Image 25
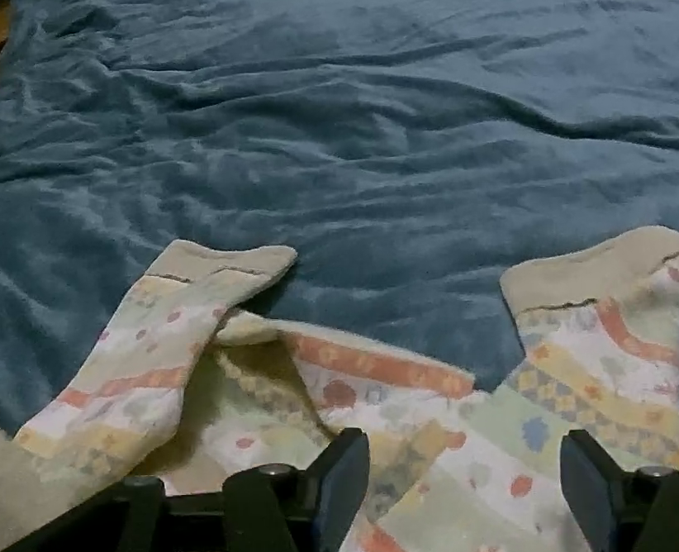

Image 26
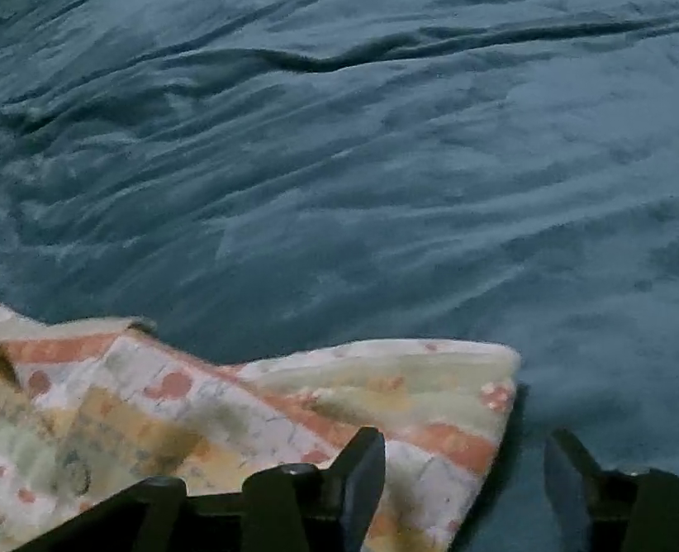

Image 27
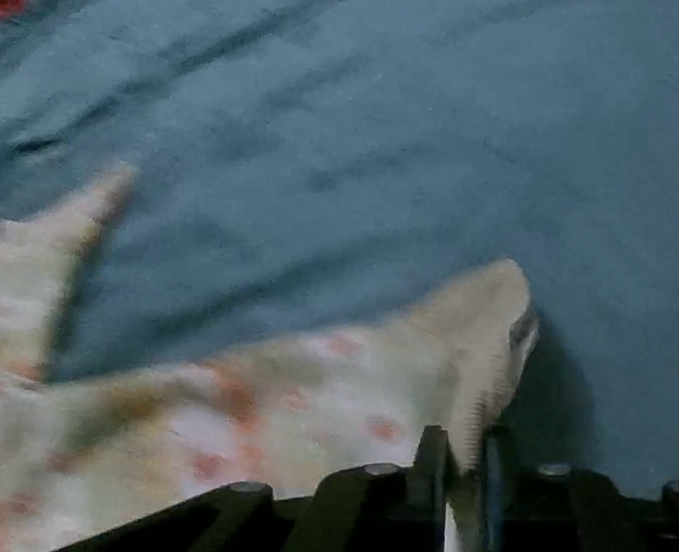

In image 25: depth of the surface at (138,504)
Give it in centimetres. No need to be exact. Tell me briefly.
Estimated at 8cm.
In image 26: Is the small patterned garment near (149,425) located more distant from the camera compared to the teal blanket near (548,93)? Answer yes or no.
No
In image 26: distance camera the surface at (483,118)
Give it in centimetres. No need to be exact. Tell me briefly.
Estimated at 35cm.
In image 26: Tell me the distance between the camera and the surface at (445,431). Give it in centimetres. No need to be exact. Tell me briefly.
19cm from the camera.
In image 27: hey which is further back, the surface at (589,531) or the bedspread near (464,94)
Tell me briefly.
Farther: the bedspread near (464,94)
